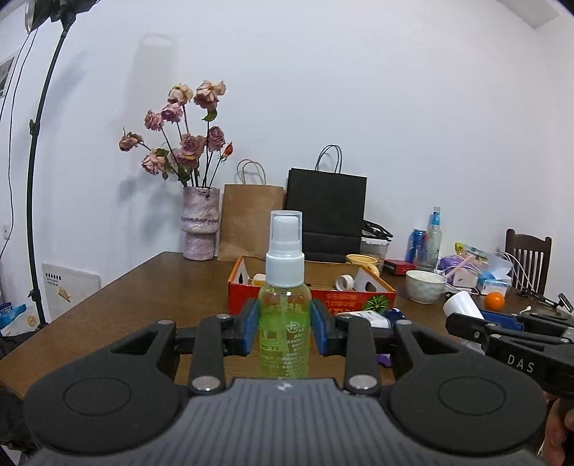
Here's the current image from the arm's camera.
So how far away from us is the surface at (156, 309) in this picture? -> 472 millimetres
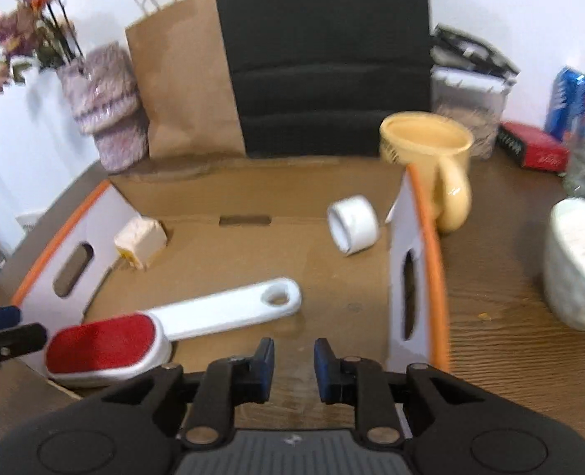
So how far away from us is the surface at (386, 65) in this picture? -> 314 millimetres
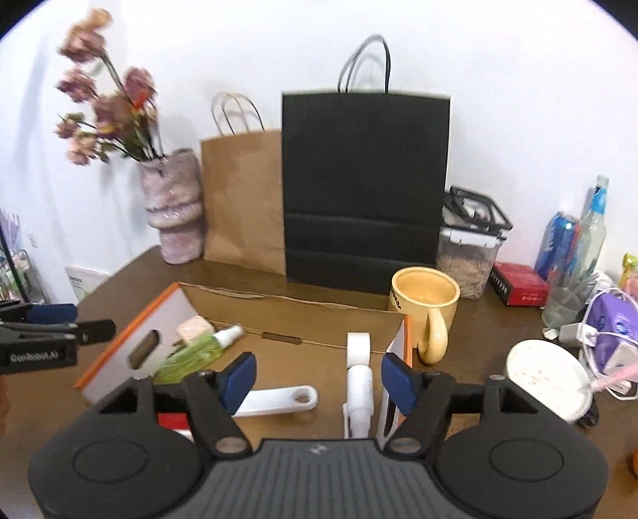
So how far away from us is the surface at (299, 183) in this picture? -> 451 millimetres
